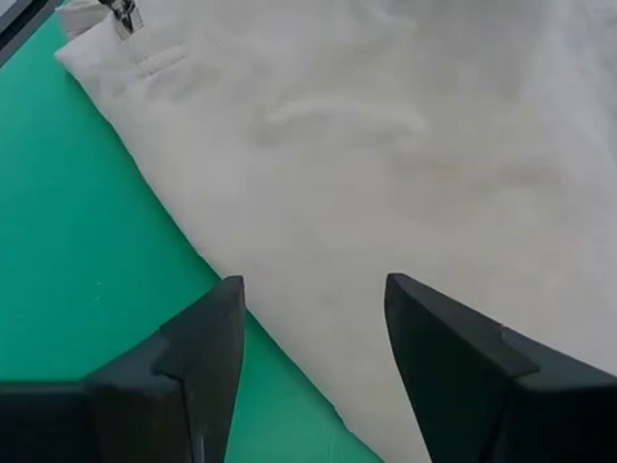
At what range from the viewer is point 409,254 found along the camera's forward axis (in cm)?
22.1

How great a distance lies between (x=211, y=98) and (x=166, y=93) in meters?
0.023

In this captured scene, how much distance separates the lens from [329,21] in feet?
0.792

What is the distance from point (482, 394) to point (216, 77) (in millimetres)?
203

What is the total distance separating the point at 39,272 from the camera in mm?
188

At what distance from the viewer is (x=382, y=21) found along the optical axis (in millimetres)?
244

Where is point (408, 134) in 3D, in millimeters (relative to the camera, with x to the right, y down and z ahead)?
(54, -53, 233)

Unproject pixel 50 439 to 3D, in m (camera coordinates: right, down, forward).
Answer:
(-0.023, 0.018, 0.034)

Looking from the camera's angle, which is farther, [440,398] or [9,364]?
[9,364]

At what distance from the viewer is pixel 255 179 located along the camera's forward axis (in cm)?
21.3

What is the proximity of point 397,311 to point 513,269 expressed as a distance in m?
0.154

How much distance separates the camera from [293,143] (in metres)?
0.221

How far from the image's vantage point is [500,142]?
24.1cm

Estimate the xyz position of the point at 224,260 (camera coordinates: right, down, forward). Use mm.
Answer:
(-42, 14, 203)

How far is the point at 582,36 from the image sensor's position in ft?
0.891

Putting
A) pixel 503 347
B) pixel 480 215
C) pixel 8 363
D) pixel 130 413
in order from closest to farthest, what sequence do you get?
pixel 130 413 → pixel 503 347 → pixel 8 363 → pixel 480 215

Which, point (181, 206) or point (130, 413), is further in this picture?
point (181, 206)

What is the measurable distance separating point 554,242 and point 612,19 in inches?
6.20

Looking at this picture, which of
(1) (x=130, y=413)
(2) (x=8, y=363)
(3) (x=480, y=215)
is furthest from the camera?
(3) (x=480, y=215)

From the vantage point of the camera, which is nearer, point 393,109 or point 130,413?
point 130,413

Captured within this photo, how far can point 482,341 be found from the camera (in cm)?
7.2

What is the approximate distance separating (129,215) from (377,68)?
15.9cm

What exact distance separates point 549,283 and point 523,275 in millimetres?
14
